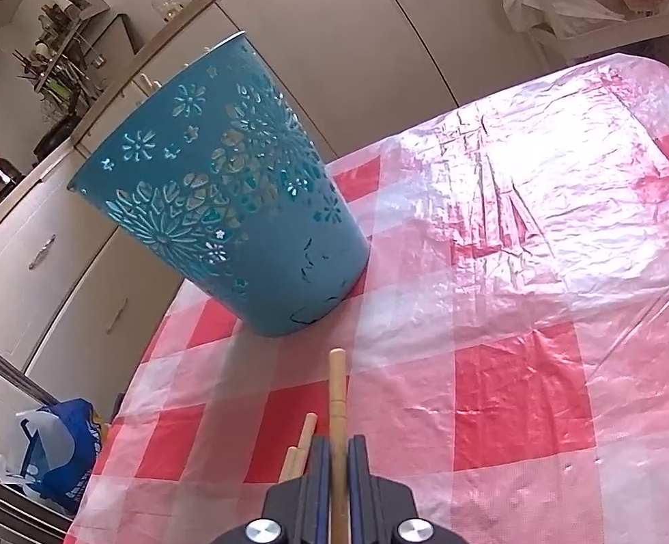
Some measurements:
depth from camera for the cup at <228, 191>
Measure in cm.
19.8 cm

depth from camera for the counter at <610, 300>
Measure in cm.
14.8 cm

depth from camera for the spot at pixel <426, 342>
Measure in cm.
19.3 cm

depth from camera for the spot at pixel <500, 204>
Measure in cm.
23.2 cm

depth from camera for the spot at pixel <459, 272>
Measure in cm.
21.3 cm

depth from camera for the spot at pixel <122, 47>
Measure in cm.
142.2 cm

